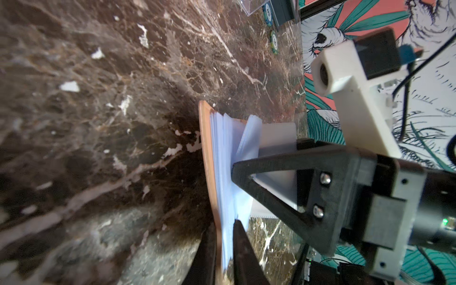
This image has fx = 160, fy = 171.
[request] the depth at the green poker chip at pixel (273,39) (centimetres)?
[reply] around 30.2 centimeters
